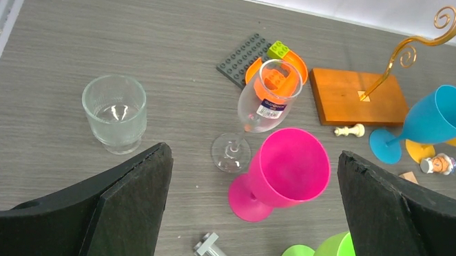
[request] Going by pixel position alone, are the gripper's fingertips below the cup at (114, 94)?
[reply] Yes.
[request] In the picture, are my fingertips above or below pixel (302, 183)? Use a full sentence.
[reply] In the picture, the fingertips are above pixel (302, 183).
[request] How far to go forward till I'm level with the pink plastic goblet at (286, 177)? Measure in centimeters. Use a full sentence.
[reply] Moving straight along its axis, the tool tip reaches the level of the pink plastic goblet at (286, 177) after 11.4 centimeters.
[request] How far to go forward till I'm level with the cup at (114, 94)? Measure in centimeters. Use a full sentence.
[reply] Moving straight along its axis, the tool tip reaches the level of the cup at (114, 94) after 18.4 centimeters.
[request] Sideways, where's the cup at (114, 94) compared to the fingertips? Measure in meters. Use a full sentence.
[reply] Relative to the jaws, the side-to-side position of the cup at (114, 94) is 0.182 meters to the left.
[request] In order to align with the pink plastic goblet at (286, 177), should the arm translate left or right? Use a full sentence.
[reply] Aligning the TCP with the pink plastic goblet at (286, 177) requires a shift to the right.
